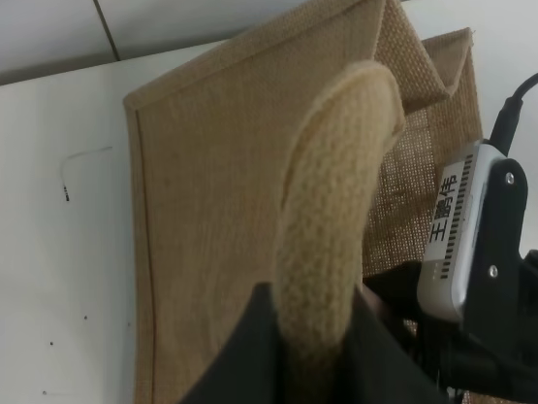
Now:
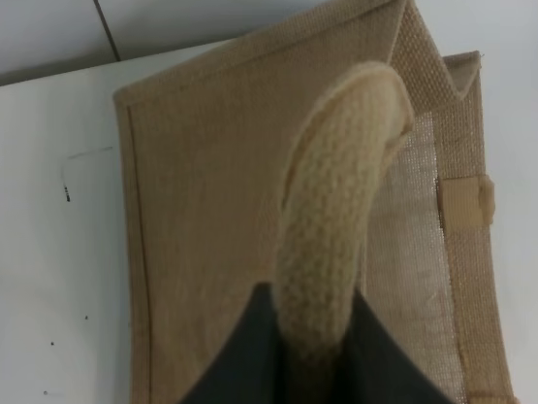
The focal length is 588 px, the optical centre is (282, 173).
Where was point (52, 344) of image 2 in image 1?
[51, 343]
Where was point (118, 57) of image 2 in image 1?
[118, 57]
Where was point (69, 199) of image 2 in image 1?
[68, 199]
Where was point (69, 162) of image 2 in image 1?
[68, 163]
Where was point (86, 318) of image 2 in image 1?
[85, 318]
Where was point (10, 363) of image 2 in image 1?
[9, 364]
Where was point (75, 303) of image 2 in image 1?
[74, 303]
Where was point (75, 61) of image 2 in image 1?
[74, 61]
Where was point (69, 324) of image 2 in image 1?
[68, 325]
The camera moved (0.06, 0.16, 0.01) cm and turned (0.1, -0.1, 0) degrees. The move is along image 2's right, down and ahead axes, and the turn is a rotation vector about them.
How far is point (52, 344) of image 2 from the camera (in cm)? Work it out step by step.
Match in image 1: (51, 343)
Lens distortion: small
With the camera's turn undone = (51, 343) rotated by (-0.1, 0.1, 0) degrees = (52, 344)
Shift in x = 52 − 52 = 0 px, too small to triangulate
Depth by eye ≈ 49.9 cm
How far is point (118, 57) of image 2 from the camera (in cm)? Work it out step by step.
Match in image 1: (118, 57)
Lens distortion: small
With the camera's turn undone = (118, 57) rotated by (-0.1, 0.1, 0) degrees = (119, 58)
Shift in x = 119 − 118 = 1 px, too small to triangulate
Depth by eye ≈ 57.0 cm
